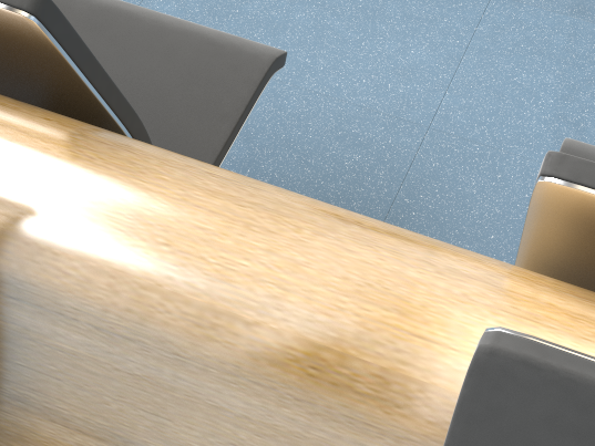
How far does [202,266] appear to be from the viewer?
0.87 meters

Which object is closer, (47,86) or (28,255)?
(28,255)

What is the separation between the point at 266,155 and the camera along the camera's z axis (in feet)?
6.57

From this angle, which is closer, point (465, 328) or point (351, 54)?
point (465, 328)

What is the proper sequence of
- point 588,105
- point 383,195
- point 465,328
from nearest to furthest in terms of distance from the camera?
1. point 465,328
2. point 383,195
3. point 588,105

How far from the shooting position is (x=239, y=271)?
2.82 ft

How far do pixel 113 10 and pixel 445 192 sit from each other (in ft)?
2.39

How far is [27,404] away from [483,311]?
0.46 metres

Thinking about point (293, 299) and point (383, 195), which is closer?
point (293, 299)

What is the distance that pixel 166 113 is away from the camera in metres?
1.52

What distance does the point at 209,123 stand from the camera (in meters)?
1.51

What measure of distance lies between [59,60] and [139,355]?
310 mm

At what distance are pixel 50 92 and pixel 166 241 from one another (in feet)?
1.08

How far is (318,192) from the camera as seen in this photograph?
1942 millimetres

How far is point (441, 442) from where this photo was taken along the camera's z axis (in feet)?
2.68

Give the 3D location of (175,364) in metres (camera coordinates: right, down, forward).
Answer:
(-0.11, 0.13, 0.89)

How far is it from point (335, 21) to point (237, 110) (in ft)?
2.69

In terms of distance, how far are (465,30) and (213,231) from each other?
1.52m

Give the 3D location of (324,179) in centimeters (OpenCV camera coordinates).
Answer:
(5, -9, 196)

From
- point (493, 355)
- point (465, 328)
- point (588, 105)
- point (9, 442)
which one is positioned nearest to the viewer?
point (493, 355)

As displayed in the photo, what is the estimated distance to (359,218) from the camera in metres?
0.92

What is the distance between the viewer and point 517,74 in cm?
216

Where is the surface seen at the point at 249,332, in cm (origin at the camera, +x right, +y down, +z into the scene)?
(-4, 9, 85)
